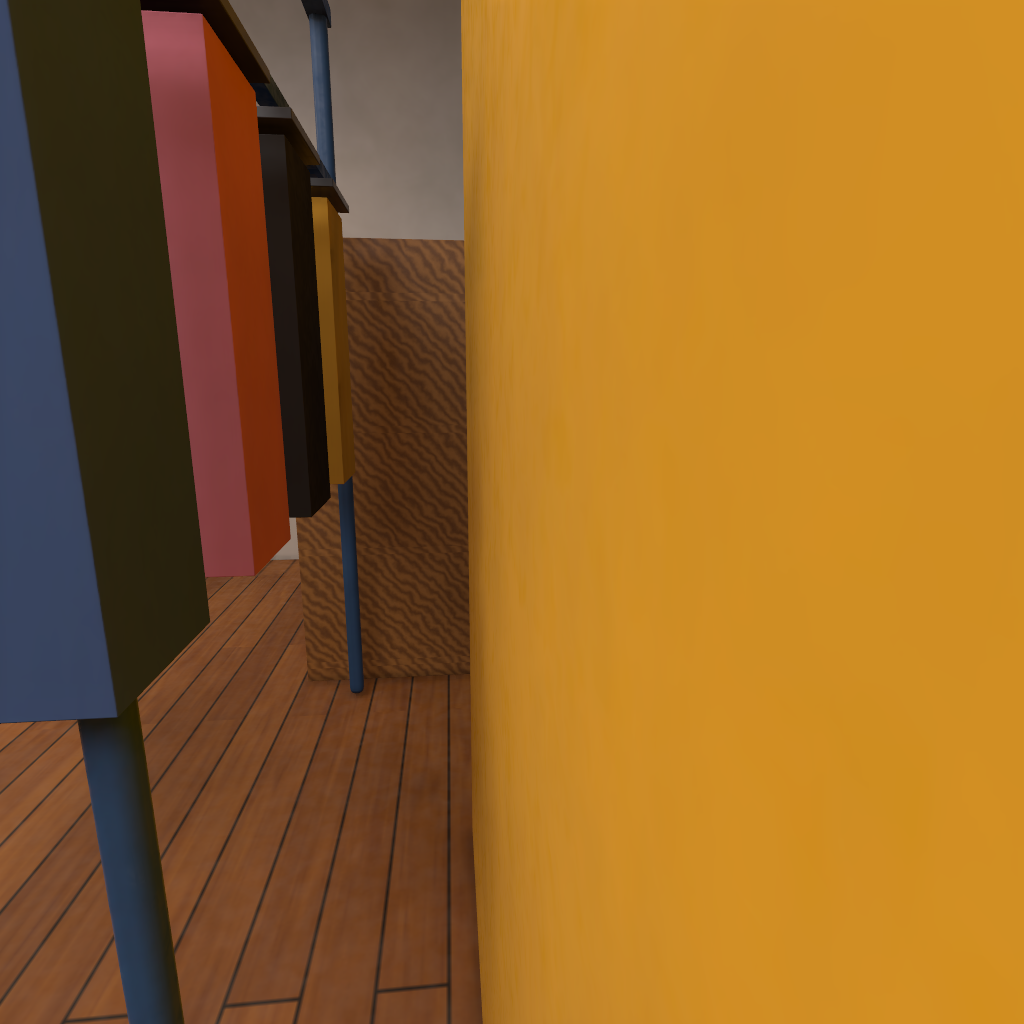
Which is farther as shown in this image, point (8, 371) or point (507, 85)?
point (8, 371)

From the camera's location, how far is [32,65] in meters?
0.450

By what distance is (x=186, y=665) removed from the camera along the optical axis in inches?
97.46

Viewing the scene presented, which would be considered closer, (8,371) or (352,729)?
(8,371)

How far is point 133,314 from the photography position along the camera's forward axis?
588 mm

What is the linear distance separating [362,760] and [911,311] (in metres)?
2.036

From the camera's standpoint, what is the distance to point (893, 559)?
0.053 meters

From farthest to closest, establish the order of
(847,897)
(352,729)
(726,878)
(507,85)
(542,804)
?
(352,729), (507,85), (542,804), (726,878), (847,897)

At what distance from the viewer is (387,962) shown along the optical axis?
122.4 cm

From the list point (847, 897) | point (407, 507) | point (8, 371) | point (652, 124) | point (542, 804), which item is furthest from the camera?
point (407, 507)

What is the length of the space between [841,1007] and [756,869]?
18 millimetres

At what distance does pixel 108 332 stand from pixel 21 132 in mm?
154

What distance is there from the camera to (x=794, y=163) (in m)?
0.067

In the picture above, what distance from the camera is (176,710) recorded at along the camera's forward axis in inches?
84.36

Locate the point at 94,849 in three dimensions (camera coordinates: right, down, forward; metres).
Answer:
(-1.038, 0.839, 1.514)

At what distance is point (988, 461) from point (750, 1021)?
8.1 cm

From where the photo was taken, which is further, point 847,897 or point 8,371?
point 8,371

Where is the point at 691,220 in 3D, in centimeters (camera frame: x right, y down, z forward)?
(2.8, -4.6, 9.5)

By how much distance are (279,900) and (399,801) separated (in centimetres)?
38.9

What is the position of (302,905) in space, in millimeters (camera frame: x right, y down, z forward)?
(-466, 876, 1355)

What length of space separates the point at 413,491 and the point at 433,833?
3.708 ft

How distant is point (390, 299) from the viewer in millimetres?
2078

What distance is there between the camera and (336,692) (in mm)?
2267
